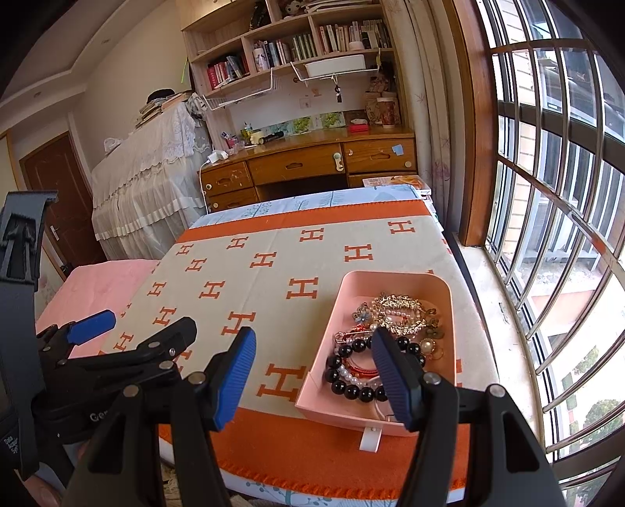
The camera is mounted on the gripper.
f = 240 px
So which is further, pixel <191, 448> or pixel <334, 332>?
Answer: pixel <334, 332>
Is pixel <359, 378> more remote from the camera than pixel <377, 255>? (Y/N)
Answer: N
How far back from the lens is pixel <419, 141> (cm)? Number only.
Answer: 86.3
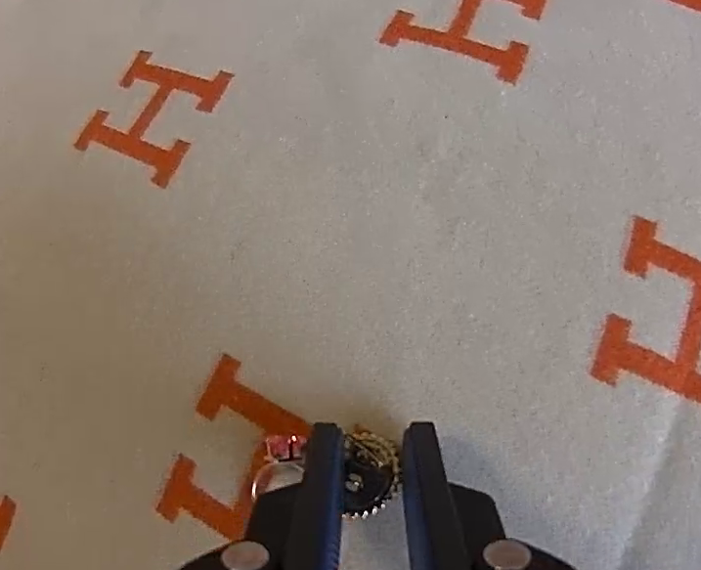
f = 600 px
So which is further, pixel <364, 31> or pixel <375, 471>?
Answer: pixel <364, 31>
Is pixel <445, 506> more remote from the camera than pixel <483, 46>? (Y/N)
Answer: N
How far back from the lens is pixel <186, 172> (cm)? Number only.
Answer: 17.1
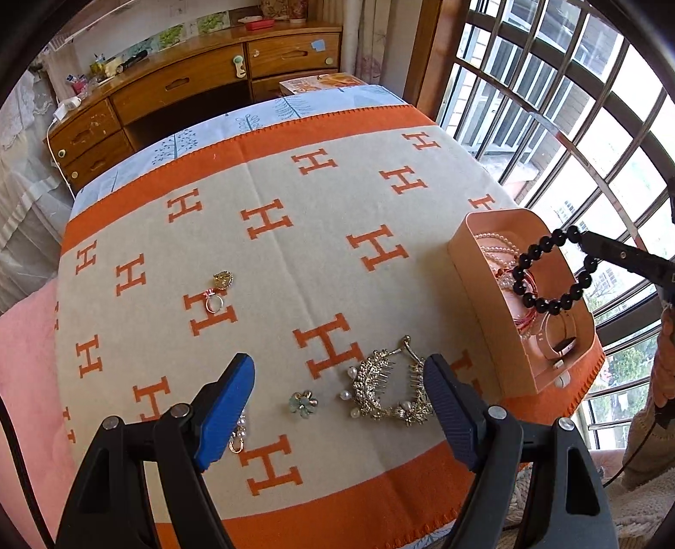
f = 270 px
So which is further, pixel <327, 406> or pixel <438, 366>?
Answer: pixel <327, 406>
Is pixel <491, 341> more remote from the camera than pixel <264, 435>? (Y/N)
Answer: Y
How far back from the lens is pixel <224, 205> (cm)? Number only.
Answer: 27.9
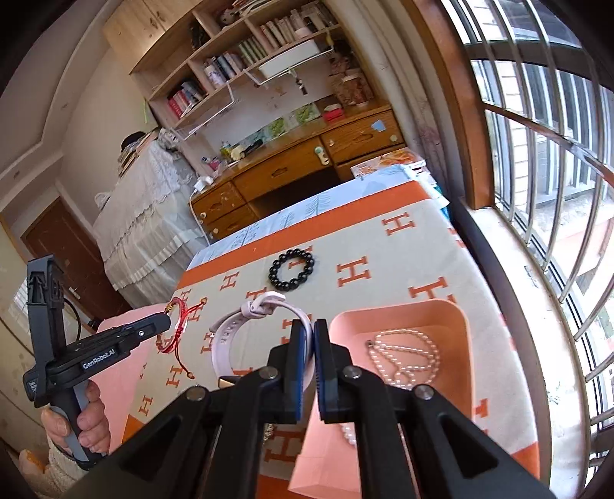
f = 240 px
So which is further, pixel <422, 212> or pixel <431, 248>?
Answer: pixel <422, 212>
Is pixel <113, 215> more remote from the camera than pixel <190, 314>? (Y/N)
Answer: Y
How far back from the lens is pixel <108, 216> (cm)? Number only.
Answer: 148.9
